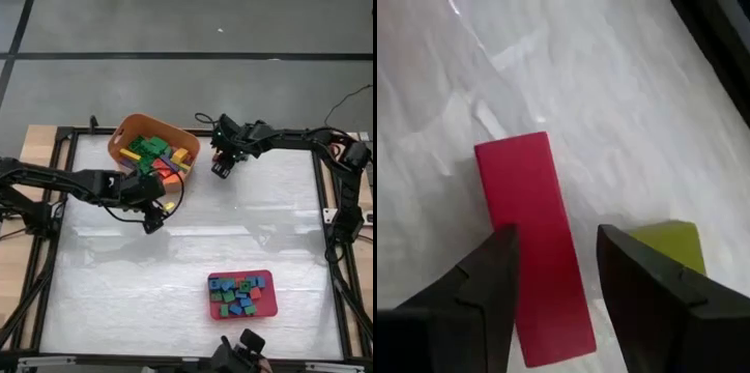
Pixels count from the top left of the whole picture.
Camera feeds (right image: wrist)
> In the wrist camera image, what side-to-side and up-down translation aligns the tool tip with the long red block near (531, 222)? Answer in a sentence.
Jog 0.7 centimetres left and 0.9 centimetres up.
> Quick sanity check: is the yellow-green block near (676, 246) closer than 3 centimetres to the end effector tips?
no
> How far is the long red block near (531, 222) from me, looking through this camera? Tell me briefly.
About 10.4 centimetres.
